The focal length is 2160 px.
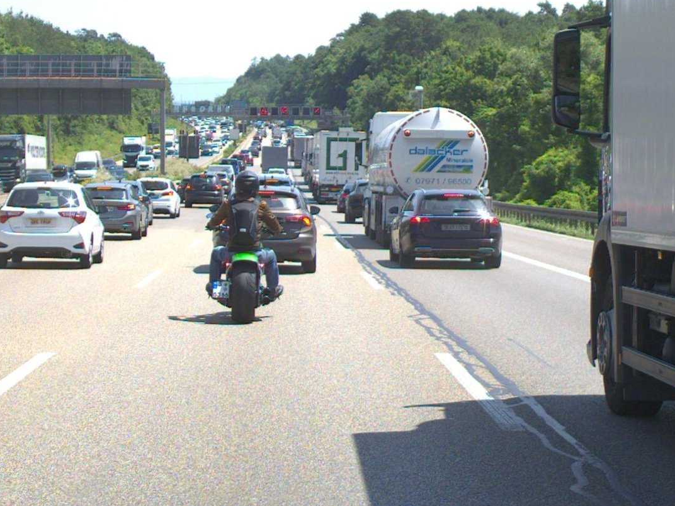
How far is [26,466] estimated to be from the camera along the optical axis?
452 inches

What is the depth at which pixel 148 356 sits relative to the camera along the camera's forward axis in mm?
18641

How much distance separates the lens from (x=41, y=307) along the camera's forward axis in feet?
83.1

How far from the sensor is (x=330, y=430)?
1326 centimetres

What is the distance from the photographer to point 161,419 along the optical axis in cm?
1375

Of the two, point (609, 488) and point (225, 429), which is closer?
point (609, 488)

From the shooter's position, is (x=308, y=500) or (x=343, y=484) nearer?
(x=308, y=500)

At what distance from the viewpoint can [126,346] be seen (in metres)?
19.5

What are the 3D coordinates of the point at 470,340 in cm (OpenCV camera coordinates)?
(128, 84, 2083)

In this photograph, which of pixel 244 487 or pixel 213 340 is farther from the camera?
pixel 213 340

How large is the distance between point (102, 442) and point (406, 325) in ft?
35.1

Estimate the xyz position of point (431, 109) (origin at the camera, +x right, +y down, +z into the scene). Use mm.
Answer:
(2196, -3348, 50779)

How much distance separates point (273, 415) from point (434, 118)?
3714cm

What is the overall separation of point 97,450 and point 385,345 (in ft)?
26.8

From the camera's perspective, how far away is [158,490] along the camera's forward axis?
10.7 metres

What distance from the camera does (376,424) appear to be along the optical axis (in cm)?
1374

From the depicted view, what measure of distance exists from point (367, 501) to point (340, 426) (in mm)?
3186

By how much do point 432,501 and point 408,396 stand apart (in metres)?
5.03

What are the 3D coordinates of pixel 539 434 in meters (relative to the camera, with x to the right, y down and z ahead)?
(1.23, 1.10, 13.20)

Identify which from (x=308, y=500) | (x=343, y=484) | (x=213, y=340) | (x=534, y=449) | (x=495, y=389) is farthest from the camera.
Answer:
(x=213, y=340)

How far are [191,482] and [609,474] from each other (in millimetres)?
2228

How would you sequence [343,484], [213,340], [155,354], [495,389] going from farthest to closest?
[213,340] → [155,354] → [495,389] → [343,484]

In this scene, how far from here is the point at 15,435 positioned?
12938 mm
